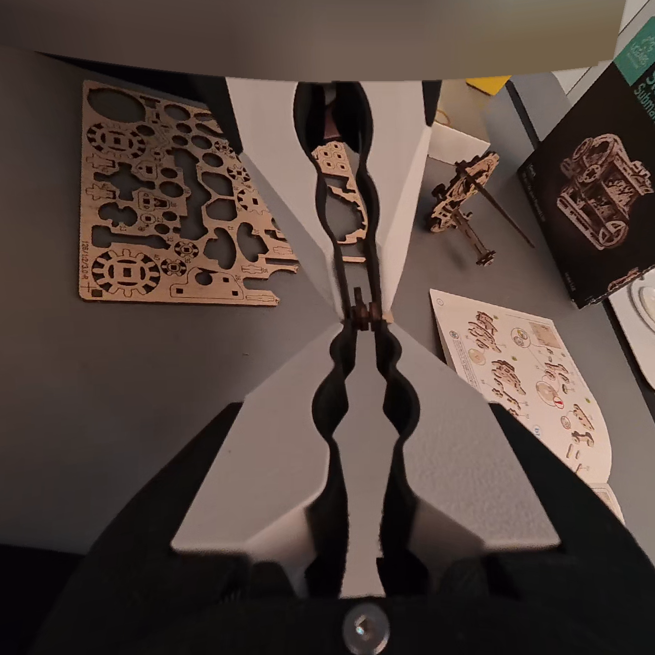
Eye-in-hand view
How much greater is the camera distance to point <250, 454> than to point <282, 618>, in cm?
Answer: about 3.2 centimeters
How much greater is the camera distance to point <352, 142> than to point <550, 465>, in cm?
Answer: about 11.9 centimeters
How much greater is the camera distance to point <110, 511> than to point <254, 171>, in cm?
Answer: about 3.2 centimeters
Find the distance between point <463, 307> and the camera. [cm]
Answer: about 31.3 centimeters
